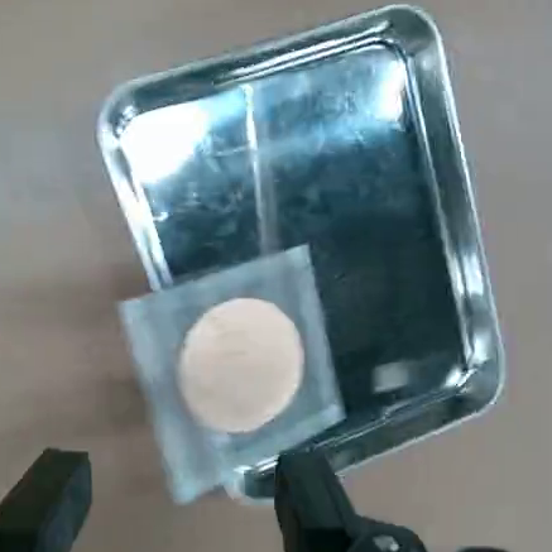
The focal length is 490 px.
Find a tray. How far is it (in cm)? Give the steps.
Position in the image: (441, 226)
Edge pixels: (257, 46), (376, 453)
Size in pixels = √((376 − 257)² + (453 − 46)²) = 424 px
Actual size ≈ 27.2 cm
Distance = focal length × actual size / size in pixels = 490 × 27.2 / 424 = 31.4 cm
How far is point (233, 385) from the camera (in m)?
0.30
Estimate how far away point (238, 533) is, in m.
0.34
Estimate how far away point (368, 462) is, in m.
0.35
